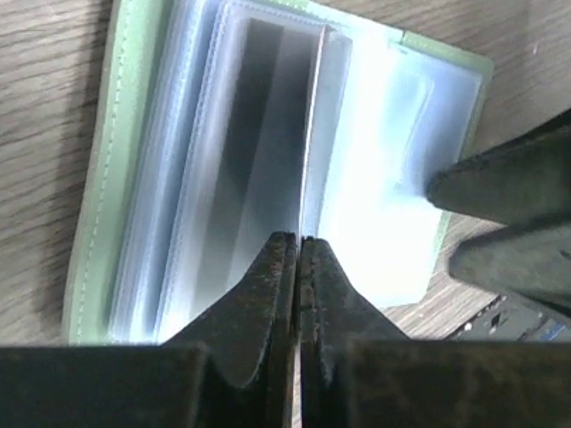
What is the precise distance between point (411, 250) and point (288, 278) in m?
0.138

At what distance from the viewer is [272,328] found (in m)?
0.090

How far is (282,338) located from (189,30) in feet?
0.262

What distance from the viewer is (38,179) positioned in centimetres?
14.3

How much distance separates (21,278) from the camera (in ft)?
0.490

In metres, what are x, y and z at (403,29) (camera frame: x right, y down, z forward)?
(0.040, -0.063, 0.202)

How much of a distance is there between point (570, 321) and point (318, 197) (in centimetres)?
9.4

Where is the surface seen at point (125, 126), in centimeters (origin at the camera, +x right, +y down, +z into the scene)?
(-3.8, -2.1, 14.4)

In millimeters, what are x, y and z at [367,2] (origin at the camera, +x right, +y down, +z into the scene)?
(26, -67, 188)

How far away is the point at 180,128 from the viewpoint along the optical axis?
14.5 centimetres

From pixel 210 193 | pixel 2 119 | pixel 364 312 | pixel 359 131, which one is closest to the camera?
pixel 364 312

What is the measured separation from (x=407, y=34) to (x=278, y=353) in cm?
14.7

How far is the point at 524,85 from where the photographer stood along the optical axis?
265 mm

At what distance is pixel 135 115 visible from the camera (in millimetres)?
145

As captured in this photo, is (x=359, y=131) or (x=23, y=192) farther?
(x=359, y=131)

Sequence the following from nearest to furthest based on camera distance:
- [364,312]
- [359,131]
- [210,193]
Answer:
[364,312] → [210,193] → [359,131]

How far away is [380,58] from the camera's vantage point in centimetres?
19.2

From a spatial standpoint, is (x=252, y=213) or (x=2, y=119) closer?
(x=2, y=119)

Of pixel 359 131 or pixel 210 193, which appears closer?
pixel 210 193

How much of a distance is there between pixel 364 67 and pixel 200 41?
6.6 cm

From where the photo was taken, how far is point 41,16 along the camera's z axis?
13.0 centimetres

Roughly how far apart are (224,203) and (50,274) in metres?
0.046

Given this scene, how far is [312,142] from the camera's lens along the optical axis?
176 millimetres
